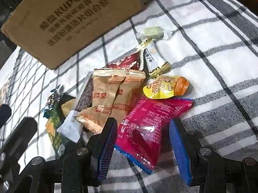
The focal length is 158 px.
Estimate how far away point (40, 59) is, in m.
0.268
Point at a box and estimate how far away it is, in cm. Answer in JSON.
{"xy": [79, 10], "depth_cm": 22.3}
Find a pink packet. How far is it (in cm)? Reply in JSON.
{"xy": [149, 128], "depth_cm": 13.2}
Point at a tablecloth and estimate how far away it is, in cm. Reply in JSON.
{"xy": [244, 61], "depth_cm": 14.6}
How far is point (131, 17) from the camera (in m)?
0.267
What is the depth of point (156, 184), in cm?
12.7
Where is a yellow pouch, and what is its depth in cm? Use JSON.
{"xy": [164, 88], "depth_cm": 15.4}
